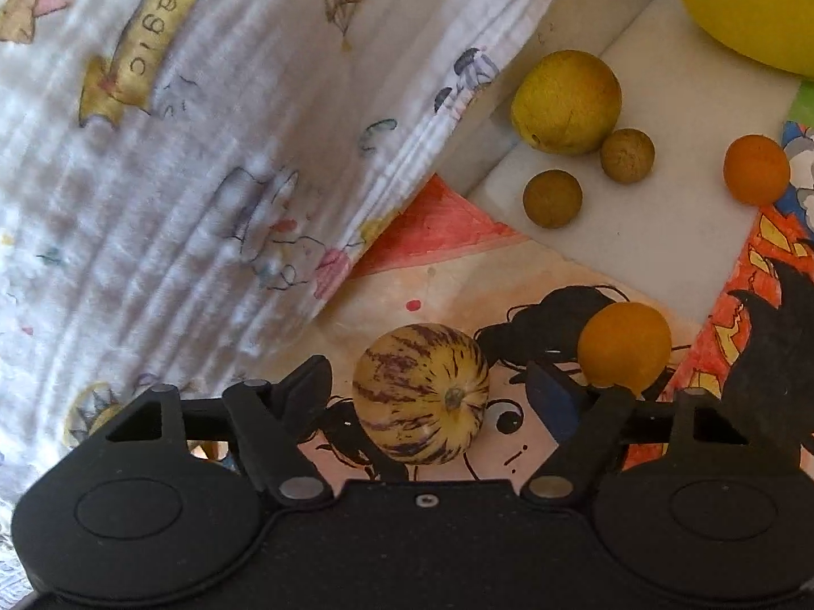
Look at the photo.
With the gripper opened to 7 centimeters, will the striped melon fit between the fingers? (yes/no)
Yes.
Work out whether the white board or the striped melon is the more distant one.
The white board.
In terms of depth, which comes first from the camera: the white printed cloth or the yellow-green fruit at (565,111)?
The white printed cloth.
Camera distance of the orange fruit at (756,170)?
Approx. 13.8 centimeters.
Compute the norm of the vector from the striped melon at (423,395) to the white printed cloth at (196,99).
Approx. 10.9 centimeters.
